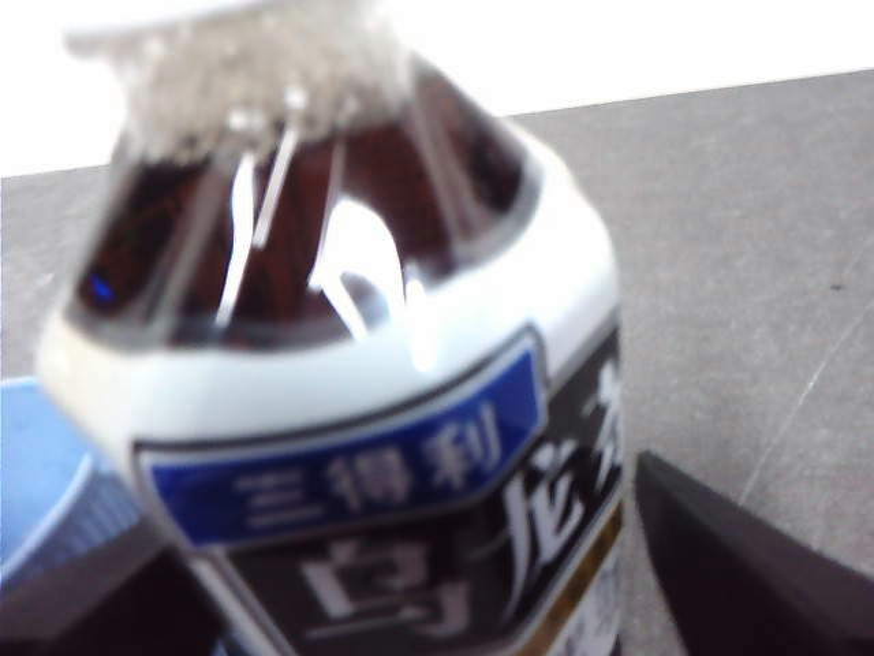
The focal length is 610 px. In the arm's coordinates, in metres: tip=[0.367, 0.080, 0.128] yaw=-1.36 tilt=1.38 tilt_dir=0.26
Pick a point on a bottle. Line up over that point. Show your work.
Bottle: at (332, 335)
Where the gripper would land: (452, 474)
Offset right in the image ~ 0.005 m, after correcting for the viewing angle (in raw pixels, the point is left of the landing spot)
Offset up in the image ~ -0.047 m, after correcting for the viewing angle (in raw pixels, the point is above the landing spot)
Image right, in the arm's axes = (cos(yaw), sin(yaw)) = (cos(-1.36), sin(-1.36)) = (0.209, -0.978)
Image up, in the arm's axes = (-sin(yaw), cos(yaw)) = (0.978, 0.209)
Move = offset right * image right + offset up * image up = 0.005 * (0.209, -0.978) + (-0.047) * (0.978, 0.209) = (-0.045, -0.015) m
Goal = tip + move = (0.367, 0.080) + (-0.045, -0.015) = (0.322, 0.065) m
Length of the move = sqrt((-0.045)**2 + (-0.015)**2) = 0.047 m
Lined up to begin with (within 0.02 m)? 0.047 >= 0.02, so no
